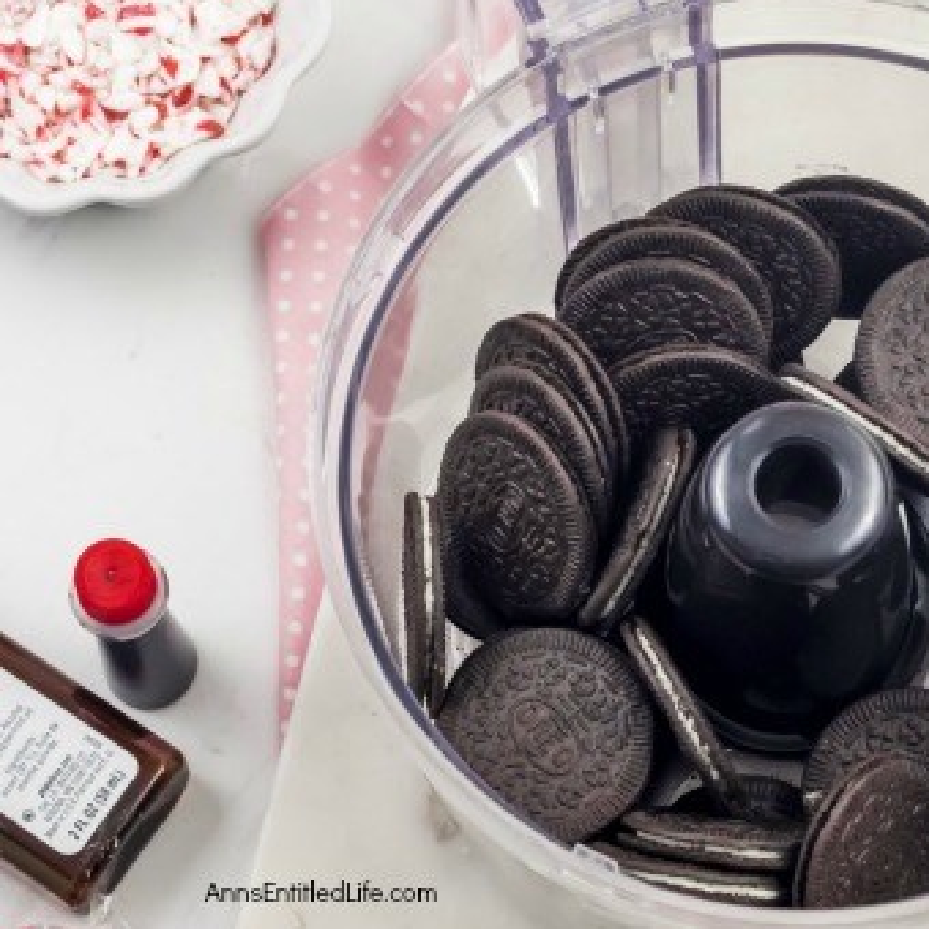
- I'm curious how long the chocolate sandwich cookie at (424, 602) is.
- 4cm.
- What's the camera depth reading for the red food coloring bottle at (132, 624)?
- 83cm.
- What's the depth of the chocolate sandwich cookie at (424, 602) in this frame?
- 78cm.
